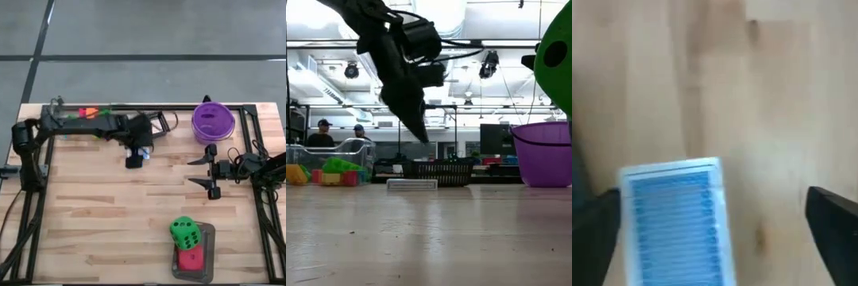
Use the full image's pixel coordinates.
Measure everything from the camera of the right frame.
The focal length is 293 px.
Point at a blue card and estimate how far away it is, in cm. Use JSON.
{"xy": [679, 231], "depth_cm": 17.9}
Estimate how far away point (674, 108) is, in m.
0.20
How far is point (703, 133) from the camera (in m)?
0.20
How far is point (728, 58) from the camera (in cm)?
20.6
